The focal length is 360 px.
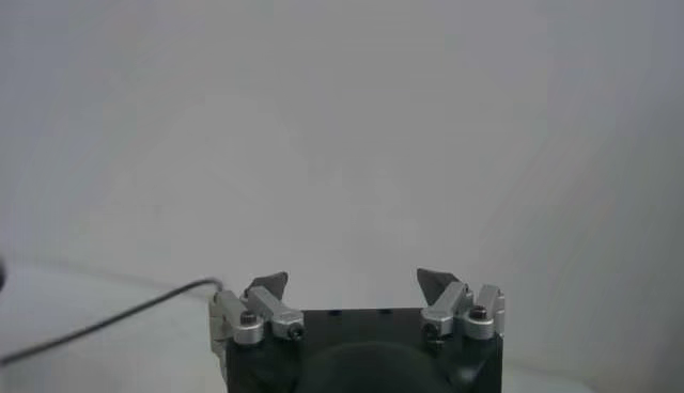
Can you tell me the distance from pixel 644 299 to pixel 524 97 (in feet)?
0.959

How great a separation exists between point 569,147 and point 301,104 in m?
0.316

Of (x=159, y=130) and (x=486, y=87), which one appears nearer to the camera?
(x=486, y=87)

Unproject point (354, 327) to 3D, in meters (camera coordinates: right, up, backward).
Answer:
(0.003, -0.053, -0.147)

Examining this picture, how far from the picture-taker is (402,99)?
41.6 cm

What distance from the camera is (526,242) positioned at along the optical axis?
436 millimetres

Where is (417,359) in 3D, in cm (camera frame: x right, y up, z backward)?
(2.4, -5.4, -12.1)

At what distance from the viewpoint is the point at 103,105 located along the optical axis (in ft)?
1.553

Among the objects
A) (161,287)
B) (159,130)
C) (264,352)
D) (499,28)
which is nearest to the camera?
(264,352)

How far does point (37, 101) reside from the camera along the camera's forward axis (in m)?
0.489

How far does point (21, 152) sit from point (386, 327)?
2.060 ft

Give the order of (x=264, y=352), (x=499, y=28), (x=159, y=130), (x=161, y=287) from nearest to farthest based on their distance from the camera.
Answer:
(x=264, y=352) → (x=499, y=28) → (x=159, y=130) → (x=161, y=287)

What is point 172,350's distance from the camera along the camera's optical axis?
0.405m

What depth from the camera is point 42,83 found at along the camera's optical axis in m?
0.480

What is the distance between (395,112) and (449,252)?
18.8 centimetres

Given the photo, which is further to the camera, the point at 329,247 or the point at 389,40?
the point at 329,247

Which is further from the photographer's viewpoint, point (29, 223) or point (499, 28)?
point (29, 223)

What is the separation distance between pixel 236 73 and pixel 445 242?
33.5 centimetres

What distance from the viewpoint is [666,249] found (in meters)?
0.415

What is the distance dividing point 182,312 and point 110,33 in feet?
1.219

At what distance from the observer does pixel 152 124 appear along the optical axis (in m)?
0.468

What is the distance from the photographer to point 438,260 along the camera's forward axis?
456 millimetres

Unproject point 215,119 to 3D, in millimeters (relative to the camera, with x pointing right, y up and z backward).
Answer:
(-168, 105, -454)
